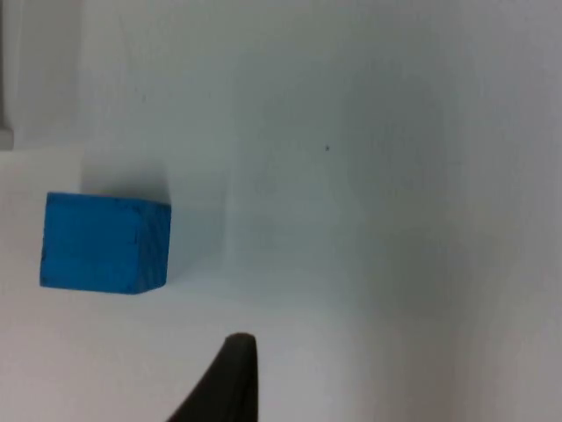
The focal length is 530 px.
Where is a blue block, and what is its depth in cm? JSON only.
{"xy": [104, 243], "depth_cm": 26.6}
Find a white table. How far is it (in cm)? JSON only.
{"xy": [369, 176], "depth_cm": 30.3}
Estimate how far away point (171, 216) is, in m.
0.313
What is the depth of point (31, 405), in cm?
31.6
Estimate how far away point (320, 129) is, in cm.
30.7
